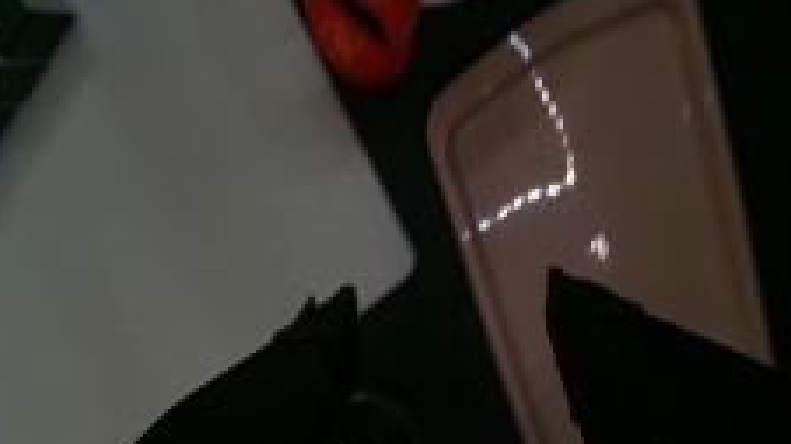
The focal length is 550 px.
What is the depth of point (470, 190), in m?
0.277
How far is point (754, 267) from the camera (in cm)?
29.3
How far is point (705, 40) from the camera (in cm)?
26.3
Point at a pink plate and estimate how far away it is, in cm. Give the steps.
Position in the image: (600, 183)
Edge pixels: (475, 287), (739, 204)
Size in the image = √((739 - 475)² + (287 - 204)²) = 277 px
Real size ≈ 14.2 cm
Depth = focal length × real size / size in the image = 550 × 14.2 / 277 = 28.2 cm
